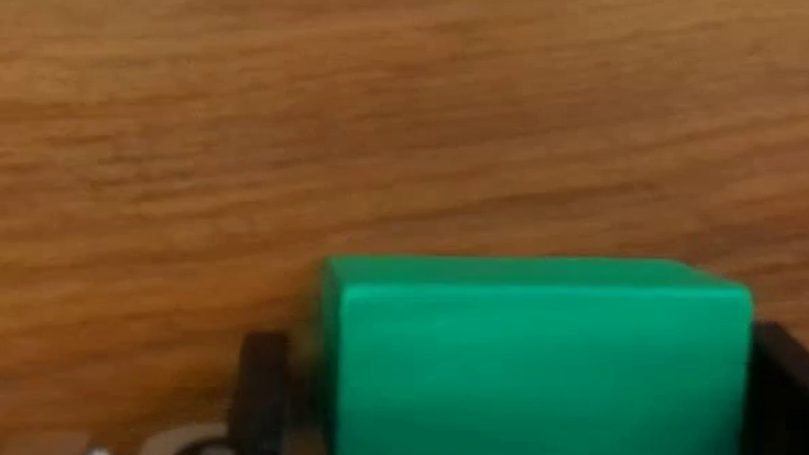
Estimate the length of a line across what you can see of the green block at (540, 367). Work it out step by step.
Real size ≈ 6.0 cm
Edge pixels: (323, 367), (746, 367)
Size in the image = 746 − 323 = 423 px
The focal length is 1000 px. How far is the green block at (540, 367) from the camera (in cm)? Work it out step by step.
Distance from the camera = focal length × real size ÷ size in the image = 1000 × 6.0 ÷ 423 = 14.2 cm
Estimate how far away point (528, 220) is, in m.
0.168
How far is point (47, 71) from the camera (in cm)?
15.7
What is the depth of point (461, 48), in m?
0.162
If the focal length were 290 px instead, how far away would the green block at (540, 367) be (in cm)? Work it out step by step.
Distance from the camera = focal length × real size ÷ size in the image = 290 × 6.0 ÷ 423 = 4.1 cm
